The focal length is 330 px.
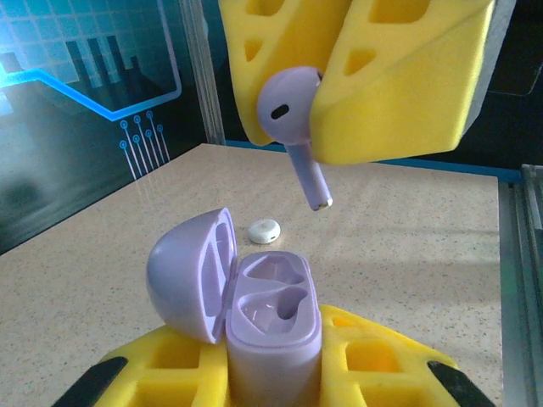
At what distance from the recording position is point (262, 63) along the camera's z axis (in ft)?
0.23

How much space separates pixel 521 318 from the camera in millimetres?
354

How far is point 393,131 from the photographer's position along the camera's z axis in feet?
0.22

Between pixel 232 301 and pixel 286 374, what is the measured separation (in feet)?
0.07

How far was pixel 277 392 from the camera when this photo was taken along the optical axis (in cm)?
6.2

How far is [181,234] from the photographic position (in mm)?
74

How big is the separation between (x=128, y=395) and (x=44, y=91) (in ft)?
2.21

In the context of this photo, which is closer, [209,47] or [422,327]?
[422,327]

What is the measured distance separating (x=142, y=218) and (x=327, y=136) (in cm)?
59.6

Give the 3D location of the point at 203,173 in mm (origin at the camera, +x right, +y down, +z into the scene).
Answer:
(-155, -67, 751)

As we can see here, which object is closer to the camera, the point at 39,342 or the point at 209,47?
the point at 39,342

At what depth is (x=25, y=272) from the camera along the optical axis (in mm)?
499

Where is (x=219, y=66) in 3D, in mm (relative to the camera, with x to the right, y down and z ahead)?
(-134, -352, 849)

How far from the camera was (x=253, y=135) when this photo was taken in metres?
0.07

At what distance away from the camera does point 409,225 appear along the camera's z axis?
1.638ft

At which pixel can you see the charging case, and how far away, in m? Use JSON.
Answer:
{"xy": [273, 315], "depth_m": 0.075}

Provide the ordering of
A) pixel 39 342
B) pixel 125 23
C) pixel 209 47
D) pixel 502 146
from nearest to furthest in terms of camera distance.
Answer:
pixel 39 342
pixel 502 146
pixel 125 23
pixel 209 47

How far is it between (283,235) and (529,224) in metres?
0.36
